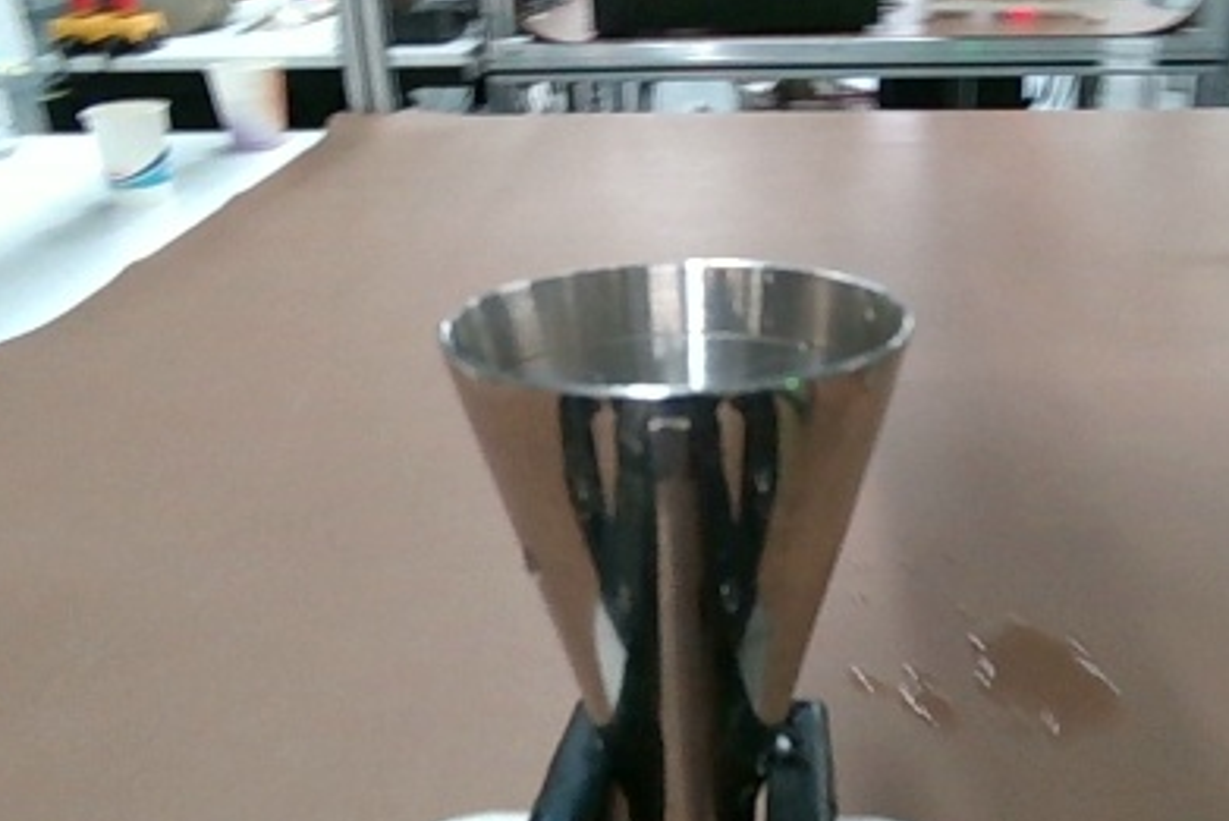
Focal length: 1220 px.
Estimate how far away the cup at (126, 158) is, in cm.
108.2
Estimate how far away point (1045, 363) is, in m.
0.71
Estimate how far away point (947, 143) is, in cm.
124.3
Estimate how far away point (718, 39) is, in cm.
193.6
